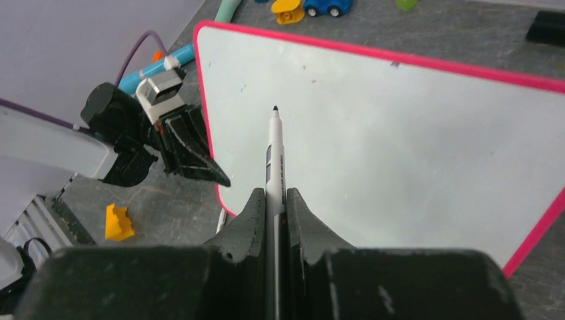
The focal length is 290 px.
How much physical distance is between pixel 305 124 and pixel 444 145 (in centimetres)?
12.4

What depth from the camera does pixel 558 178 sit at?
17.3 centimetres

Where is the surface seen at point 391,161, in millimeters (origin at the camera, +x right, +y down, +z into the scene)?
(94, 0, 244)

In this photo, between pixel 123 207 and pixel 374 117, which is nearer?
pixel 374 117

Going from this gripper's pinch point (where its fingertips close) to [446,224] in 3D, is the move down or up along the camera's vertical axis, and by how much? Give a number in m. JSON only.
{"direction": "down", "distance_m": 0.035}

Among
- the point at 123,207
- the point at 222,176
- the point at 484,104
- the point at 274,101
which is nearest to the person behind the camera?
the point at 484,104

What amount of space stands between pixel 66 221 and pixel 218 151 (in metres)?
0.498

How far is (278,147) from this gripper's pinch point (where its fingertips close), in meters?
0.025

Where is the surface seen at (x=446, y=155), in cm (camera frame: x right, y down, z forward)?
(12.3, -0.4, 21.2)

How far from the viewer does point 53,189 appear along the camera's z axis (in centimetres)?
72.6

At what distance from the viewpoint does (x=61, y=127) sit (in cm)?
38.0

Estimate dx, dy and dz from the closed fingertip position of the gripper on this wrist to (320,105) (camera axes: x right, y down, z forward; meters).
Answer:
(0.037, -0.069, 0.115)

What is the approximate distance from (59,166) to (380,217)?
1.362 feet

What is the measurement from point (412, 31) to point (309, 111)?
0.327m

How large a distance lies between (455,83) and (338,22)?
1.374 ft

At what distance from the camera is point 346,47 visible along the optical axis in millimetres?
225

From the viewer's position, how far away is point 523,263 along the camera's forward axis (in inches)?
12.38

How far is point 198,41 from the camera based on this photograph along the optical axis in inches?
12.95

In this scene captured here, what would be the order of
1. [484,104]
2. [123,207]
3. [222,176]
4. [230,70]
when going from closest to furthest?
[484,104], [230,70], [222,176], [123,207]

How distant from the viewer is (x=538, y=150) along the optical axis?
174 millimetres

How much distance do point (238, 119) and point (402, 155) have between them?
193 mm

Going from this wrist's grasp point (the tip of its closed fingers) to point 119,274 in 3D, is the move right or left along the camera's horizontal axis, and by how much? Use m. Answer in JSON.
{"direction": "left", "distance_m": 0.016}

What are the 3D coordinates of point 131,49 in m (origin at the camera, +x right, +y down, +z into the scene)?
(-0.382, -0.287, 0.730)

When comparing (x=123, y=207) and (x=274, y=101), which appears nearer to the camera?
(x=274, y=101)

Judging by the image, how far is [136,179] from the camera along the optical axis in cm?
47.0

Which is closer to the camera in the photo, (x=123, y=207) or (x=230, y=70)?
(x=230, y=70)

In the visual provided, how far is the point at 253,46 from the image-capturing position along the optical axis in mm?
286
